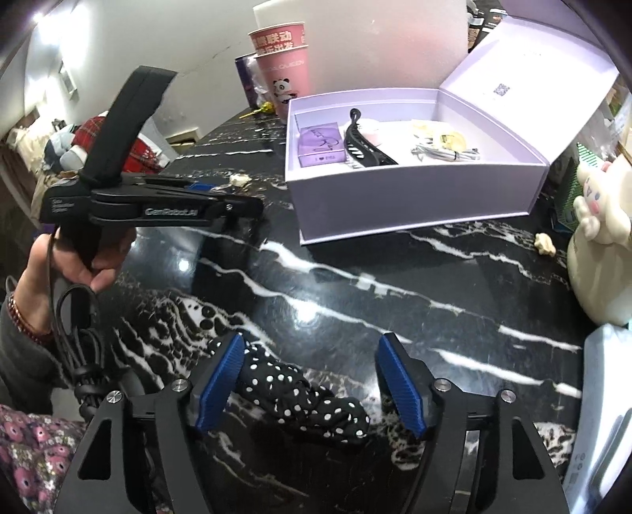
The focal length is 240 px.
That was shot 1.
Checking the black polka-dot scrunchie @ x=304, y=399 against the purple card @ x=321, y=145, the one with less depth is the black polka-dot scrunchie.
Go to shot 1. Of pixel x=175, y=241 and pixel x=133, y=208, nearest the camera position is pixel x=133, y=208.
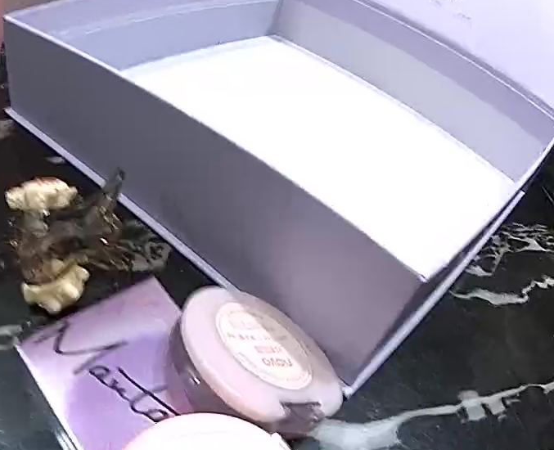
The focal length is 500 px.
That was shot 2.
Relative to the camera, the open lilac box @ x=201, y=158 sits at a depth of 16 cm.
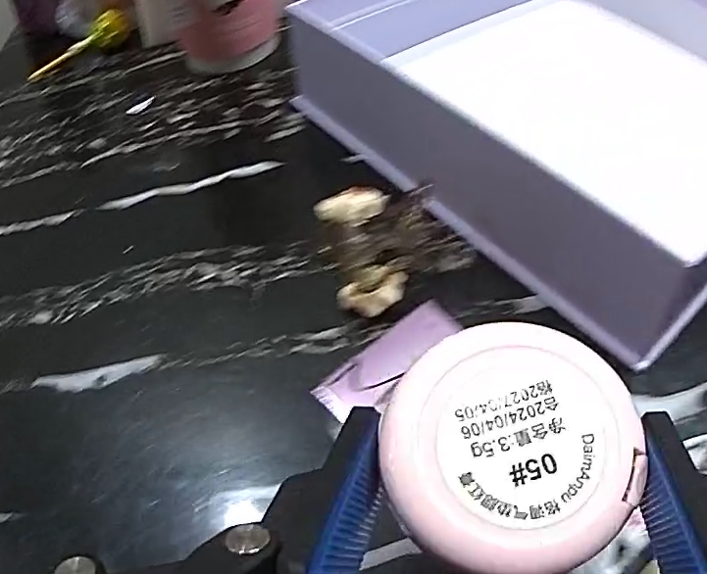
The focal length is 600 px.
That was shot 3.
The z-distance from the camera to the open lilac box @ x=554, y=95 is 30 cm.
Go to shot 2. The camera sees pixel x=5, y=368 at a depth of 14 cm.
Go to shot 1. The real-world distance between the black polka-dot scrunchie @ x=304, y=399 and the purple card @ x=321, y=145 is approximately 24 cm.
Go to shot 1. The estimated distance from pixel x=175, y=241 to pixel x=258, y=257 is 11 cm.
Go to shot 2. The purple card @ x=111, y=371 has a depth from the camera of 13 cm.
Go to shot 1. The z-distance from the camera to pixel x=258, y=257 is 19 cm.
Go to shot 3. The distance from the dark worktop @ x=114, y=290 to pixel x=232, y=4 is 17 cm.
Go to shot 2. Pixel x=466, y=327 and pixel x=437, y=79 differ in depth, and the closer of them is pixel x=466, y=327.
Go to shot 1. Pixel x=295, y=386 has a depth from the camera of 12 cm.
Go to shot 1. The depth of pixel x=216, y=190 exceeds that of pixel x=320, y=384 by 8 cm.
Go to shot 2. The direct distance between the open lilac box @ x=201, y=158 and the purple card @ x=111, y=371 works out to 7 cm.
